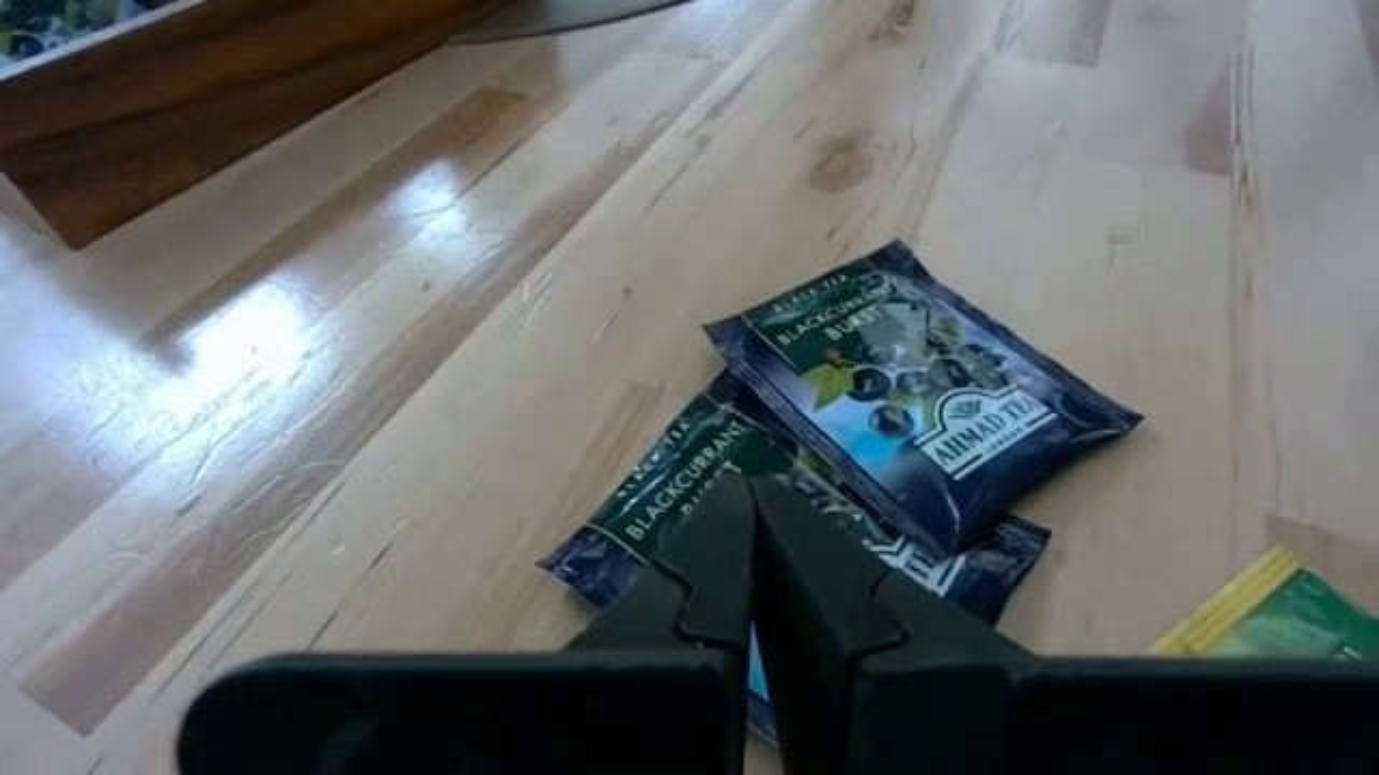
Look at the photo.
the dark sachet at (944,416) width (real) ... 7.5 centimetres
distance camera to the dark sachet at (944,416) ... 15.0 centimetres
